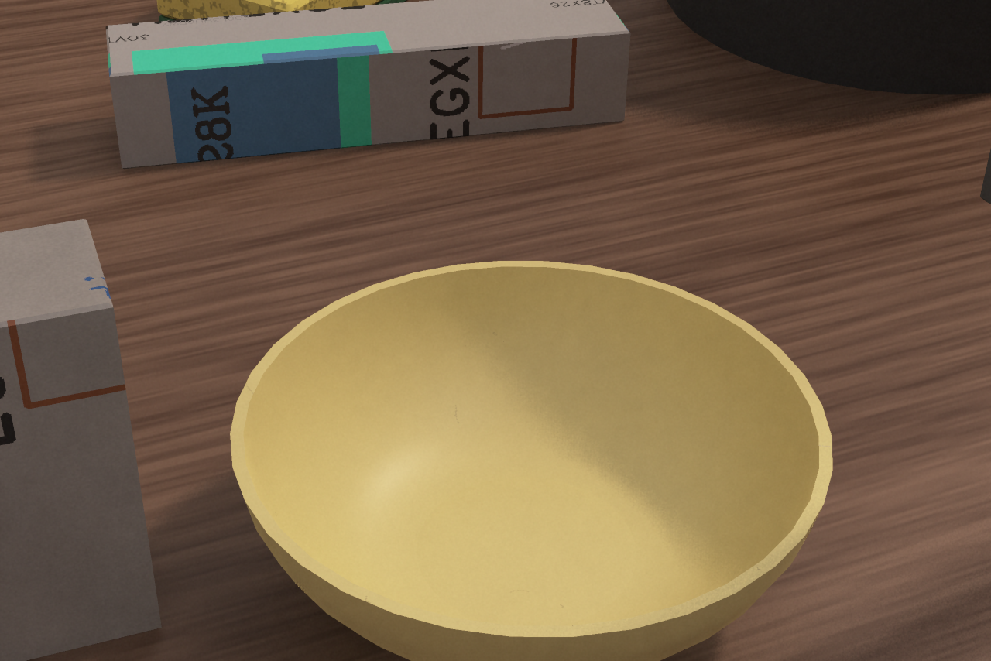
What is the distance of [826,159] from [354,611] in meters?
0.31

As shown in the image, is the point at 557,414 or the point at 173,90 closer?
the point at 557,414

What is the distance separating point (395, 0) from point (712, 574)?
1.213ft

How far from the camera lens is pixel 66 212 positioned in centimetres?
51.8

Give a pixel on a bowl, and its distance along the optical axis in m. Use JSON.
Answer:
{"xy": [530, 463], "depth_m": 0.407}

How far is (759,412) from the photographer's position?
384 mm

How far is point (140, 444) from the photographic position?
418 mm

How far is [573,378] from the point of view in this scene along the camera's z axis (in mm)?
416

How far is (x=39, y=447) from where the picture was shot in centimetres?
32.2

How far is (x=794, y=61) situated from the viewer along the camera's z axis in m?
0.61

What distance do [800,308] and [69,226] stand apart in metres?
0.24

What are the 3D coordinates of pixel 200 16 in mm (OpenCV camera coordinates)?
(-119, -127, 625)

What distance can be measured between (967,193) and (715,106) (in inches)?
4.06

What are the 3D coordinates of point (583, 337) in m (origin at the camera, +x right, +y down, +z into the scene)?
(0.024, 0.002, 0.416)

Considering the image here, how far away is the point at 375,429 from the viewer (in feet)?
1.31

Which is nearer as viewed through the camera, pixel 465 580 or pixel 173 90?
pixel 465 580

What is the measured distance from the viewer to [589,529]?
387 mm
